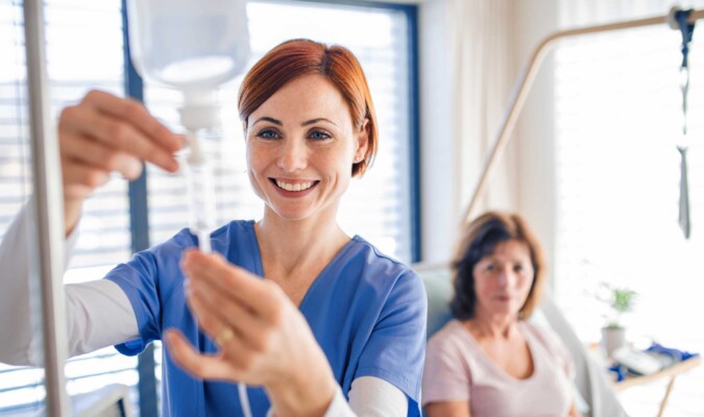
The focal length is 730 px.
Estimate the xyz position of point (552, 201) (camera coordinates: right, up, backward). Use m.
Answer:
(0.91, 0.03, -3.30)

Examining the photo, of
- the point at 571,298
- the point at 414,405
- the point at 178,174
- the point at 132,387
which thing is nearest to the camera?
the point at 178,174

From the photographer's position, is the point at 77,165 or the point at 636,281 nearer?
the point at 77,165

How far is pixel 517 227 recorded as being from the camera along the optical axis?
209 cm

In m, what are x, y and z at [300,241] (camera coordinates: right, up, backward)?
(-0.08, -0.05, -1.07)

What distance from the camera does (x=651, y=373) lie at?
2.41 m

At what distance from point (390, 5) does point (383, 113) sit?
51cm

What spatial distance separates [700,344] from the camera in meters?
2.80

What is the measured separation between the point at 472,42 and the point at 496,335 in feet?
5.49

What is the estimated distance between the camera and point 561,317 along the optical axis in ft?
8.03

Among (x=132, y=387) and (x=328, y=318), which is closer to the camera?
(x=328, y=318)

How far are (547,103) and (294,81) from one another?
98.8 inches

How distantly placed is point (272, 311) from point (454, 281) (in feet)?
5.31

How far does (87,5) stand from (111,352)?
4.06 feet

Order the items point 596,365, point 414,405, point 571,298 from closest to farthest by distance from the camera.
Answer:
point 414,405 < point 596,365 < point 571,298

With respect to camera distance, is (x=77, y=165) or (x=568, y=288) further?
(x=568, y=288)

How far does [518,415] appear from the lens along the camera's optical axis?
74.2 inches

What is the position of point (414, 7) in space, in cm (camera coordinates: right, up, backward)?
(31, 98, -355)

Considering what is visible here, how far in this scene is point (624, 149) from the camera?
3.00 metres

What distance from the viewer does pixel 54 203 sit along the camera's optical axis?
49 centimetres

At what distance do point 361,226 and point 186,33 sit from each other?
9.58ft

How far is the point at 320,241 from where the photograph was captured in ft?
3.54

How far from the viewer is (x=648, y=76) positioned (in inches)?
113
